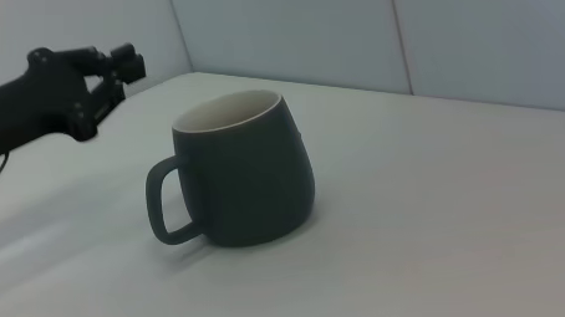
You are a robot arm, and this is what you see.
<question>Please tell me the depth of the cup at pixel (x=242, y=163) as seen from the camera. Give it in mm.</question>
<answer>497 millimeters</answer>
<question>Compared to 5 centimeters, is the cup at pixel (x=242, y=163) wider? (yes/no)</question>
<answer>Yes</answer>
